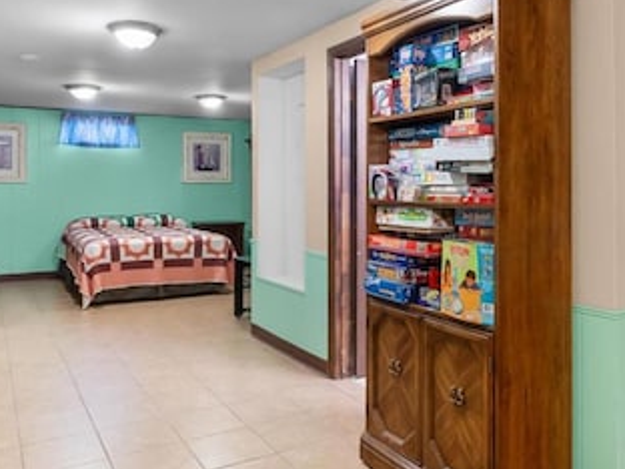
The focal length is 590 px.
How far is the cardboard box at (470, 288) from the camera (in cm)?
235.2
